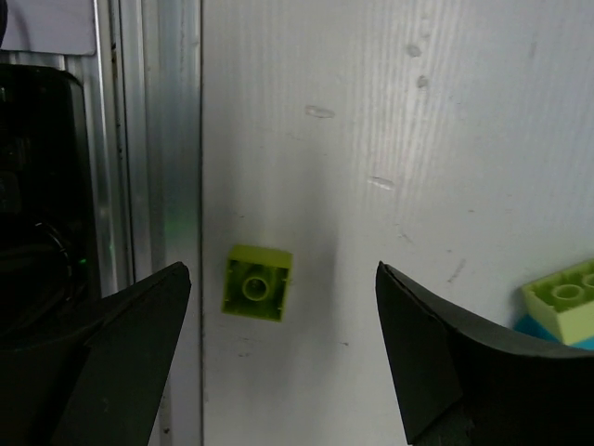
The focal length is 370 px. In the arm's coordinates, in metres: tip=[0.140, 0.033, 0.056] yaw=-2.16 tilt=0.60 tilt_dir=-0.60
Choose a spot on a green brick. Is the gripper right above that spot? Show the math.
Green brick: at (258, 271)
Spot straight below the gripper: (285, 233)
Offset right in the picture ≈ -0.013 m
Offset up in the picture ≈ -0.015 m
Picture right, in the arm's axes = (cos(yaw), sin(yaw)) = (cos(-2.16), sin(-2.16)) = (-0.556, -0.831)
Picture up, in the arm's axes = (-sin(yaw), cos(yaw)) = (0.831, -0.556)
Move = offset right × picture right + offset up × picture up = -0.013 × (-0.556, -0.831) + (-0.015) × (0.831, -0.556) = (-0.005, 0.019) m
Goal = tip + move = (0.140, 0.033) + (-0.005, 0.019) = (0.135, 0.052) m
Distance to move = √((-0.005)² + 0.019²) = 0.01965 m
Lined up (within 0.02 m)? 0.01965 < 0.02, so yes
